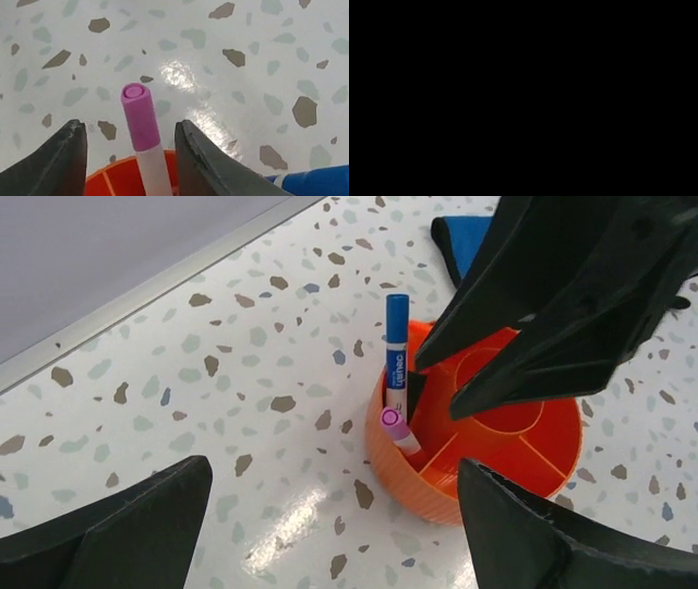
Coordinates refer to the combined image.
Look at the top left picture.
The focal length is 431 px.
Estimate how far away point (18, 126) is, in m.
0.34
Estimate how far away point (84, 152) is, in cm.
14.5
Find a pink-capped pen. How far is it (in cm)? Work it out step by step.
Pixel: (144, 138)
Edge pixels: (138, 167), (166, 161)
Size in the image = √((166 − 138)² + (167 − 161)²) = 29 px
True size ≈ 1.3 cm
Distance = focal length × true size ÷ size in the image = 431 × 1.3 ÷ 29 = 19.3 cm
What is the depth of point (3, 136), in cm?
34.5
